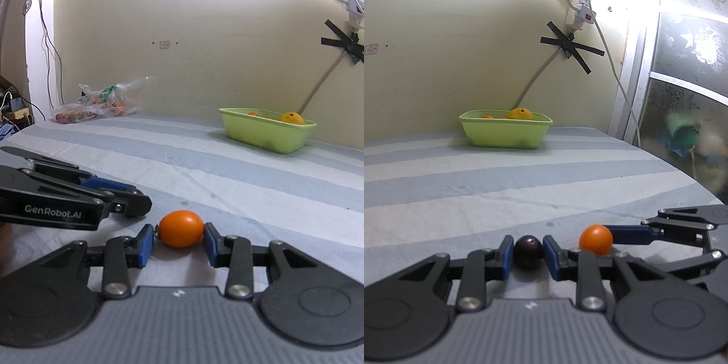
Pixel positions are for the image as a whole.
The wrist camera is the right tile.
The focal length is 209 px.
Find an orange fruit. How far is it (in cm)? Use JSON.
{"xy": [596, 240], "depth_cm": 16.0}
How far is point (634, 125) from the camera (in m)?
0.66
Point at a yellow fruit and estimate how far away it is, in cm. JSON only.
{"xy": [519, 114], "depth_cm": 43.2}
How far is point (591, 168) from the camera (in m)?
0.34
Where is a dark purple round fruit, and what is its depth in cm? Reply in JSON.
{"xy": [528, 251], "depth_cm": 14.5}
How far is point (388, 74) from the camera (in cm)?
32.3
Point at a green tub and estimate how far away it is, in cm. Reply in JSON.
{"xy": [506, 132], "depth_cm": 35.1}
